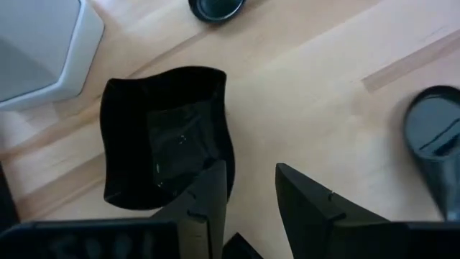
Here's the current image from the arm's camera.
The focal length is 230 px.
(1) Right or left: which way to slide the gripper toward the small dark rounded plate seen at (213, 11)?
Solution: Left
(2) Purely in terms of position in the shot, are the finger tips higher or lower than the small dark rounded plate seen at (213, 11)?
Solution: Lower
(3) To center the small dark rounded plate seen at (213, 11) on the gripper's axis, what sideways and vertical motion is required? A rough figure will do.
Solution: 3cm to the left; 8cm up
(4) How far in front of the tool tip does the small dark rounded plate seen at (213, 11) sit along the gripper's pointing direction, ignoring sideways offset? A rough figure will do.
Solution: Approx. 10cm
